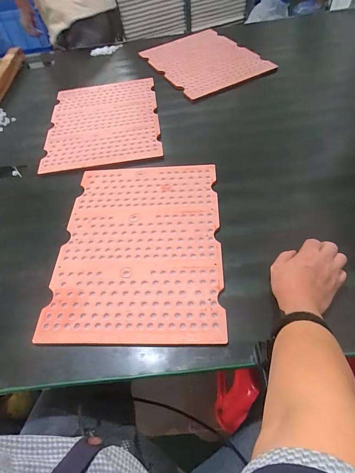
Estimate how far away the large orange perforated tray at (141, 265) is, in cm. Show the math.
Edges: (34, 329), (227, 329)
Real size ≈ 35.8 cm
Size in pixels = 227 − 34 = 193 px
Focal length ≈ 290 px
Distance = focal length × real size / size in pixels = 290 × 35.8 / 193 = 53.8 cm
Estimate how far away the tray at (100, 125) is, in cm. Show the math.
Edges: (38, 165), (162, 146)
Real size ≈ 34.9 cm
Size in pixels = √((162 − 38)² + (165 − 146)²) = 125 px
Distance = focal length × real size / size in pixels = 290 × 34.9 / 125 = 81.0 cm
